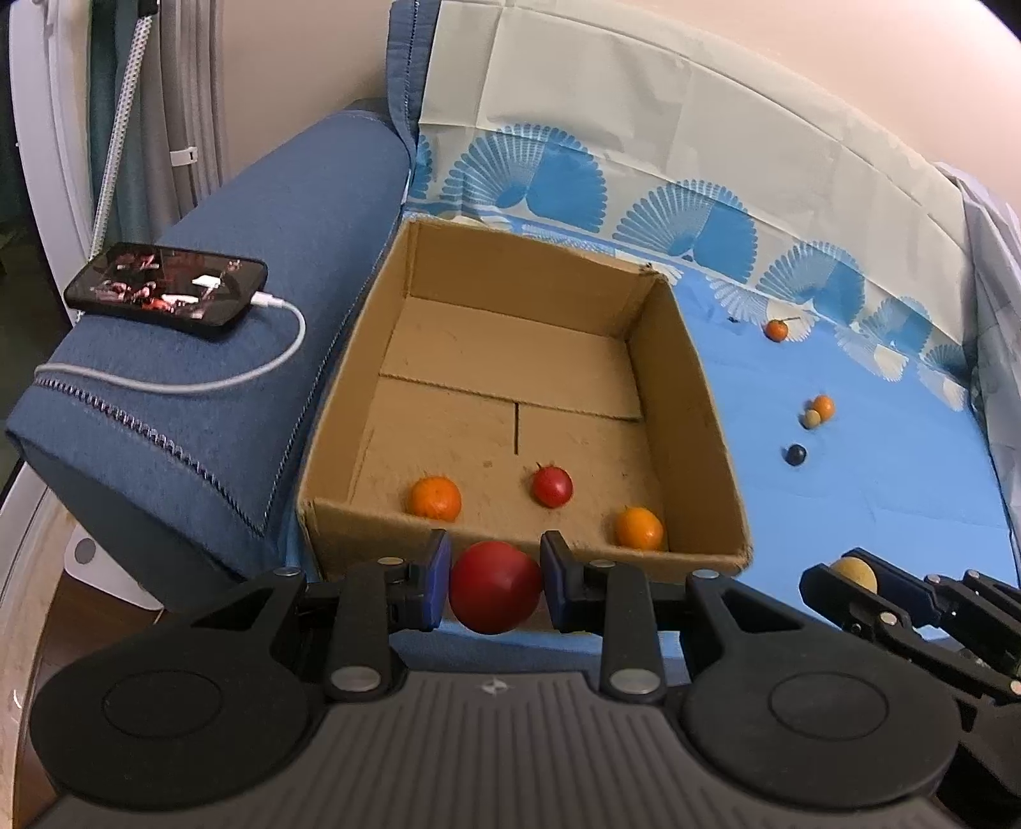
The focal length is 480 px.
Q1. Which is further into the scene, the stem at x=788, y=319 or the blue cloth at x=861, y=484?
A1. stem

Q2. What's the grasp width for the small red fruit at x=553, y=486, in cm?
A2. 3

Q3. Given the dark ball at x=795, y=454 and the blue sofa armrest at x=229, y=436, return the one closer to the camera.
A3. blue sofa armrest

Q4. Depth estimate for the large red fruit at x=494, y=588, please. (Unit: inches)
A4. 5

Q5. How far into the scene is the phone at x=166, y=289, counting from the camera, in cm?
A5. 26

